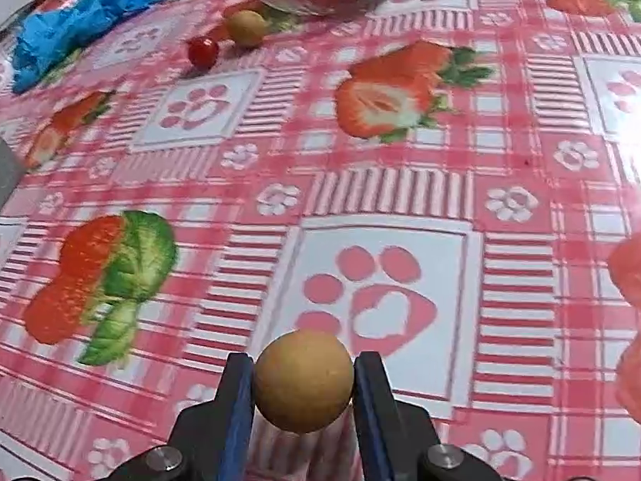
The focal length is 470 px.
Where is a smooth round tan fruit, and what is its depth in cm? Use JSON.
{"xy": [305, 371], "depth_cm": 10.8}
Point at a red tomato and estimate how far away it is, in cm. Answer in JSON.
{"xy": [203, 51], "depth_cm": 29.3}
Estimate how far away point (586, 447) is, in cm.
10.7
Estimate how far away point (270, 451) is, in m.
0.14
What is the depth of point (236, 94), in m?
0.27
